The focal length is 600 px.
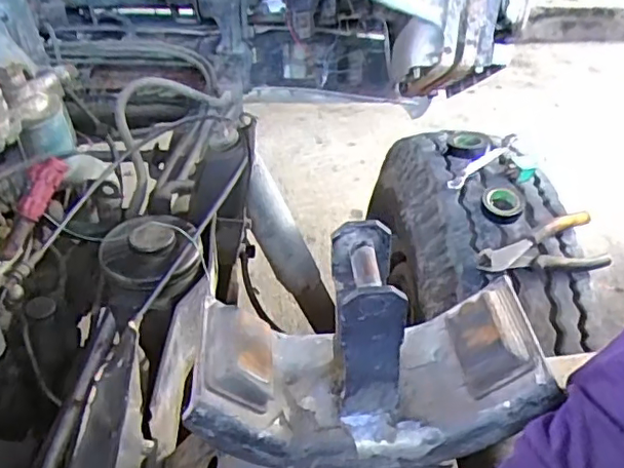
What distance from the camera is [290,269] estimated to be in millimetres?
876

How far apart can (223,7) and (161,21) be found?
0.134 meters

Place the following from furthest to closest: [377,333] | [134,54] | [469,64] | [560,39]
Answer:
[560,39] → [134,54] → [469,64] → [377,333]

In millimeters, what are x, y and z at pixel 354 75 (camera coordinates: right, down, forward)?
(100, -371, 1397)

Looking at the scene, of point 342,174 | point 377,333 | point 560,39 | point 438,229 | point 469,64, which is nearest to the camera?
point 377,333

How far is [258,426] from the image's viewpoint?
35.3cm

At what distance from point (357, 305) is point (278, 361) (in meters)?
0.109

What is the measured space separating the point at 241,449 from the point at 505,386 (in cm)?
16.1

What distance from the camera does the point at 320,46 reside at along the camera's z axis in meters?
1.448

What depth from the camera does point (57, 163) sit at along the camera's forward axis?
2.022ft

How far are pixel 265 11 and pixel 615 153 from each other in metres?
1.487

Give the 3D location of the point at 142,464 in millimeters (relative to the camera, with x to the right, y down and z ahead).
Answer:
(-144, 195, 506)

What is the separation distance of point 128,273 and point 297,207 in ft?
3.621

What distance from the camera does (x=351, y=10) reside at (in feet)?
4.190

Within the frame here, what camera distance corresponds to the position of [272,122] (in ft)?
5.635

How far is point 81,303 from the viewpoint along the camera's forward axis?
83.2cm

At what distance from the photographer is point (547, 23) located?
2.403 m

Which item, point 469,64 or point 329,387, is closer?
point 329,387

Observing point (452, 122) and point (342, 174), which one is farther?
point (452, 122)

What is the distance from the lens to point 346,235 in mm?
349

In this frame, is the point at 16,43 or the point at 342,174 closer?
the point at 16,43

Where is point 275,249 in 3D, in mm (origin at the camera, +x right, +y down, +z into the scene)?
(-51, 22, 841)

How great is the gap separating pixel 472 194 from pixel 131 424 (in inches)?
18.43
